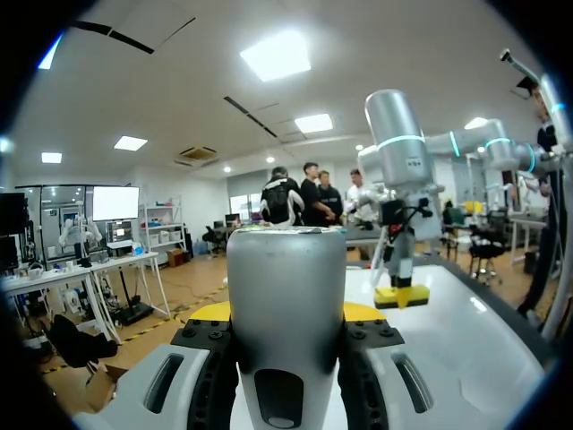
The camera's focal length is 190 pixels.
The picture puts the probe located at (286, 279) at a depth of 0.07 m.
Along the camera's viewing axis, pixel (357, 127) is 3.35 m out.
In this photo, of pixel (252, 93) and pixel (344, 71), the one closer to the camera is pixel (344, 71).
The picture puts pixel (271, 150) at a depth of 4.18 m.
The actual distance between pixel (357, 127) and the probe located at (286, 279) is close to 4.04 m.
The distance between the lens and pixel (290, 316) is 0.07 m.
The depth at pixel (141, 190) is 3.52 m.
